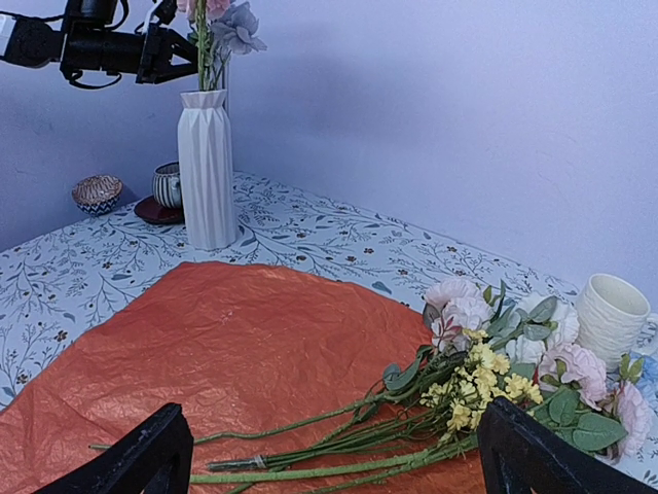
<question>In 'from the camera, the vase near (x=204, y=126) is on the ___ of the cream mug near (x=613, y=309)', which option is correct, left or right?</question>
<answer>left</answer>
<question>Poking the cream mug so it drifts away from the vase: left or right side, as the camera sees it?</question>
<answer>left</answer>
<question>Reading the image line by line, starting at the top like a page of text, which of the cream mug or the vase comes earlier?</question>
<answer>the vase</answer>
